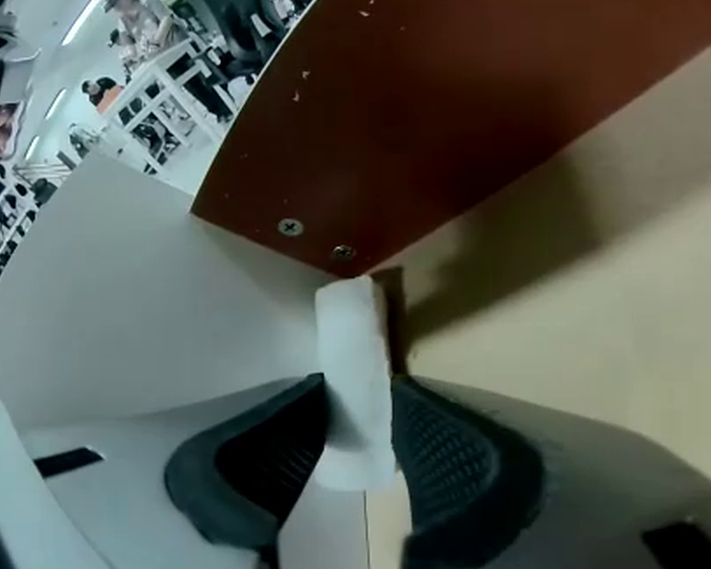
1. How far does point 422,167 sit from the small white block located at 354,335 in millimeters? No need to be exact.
Approx. 77 mm
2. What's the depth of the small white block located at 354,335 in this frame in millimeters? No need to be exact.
Approx. 114 mm
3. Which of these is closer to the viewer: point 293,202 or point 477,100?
Point 477,100
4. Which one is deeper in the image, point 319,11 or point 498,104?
Point 498,104
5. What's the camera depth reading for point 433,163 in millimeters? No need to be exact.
Approx. 100 mm
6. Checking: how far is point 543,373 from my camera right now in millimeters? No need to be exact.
Approx. 85 mm
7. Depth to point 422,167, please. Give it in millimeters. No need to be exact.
Approx. 101 mm
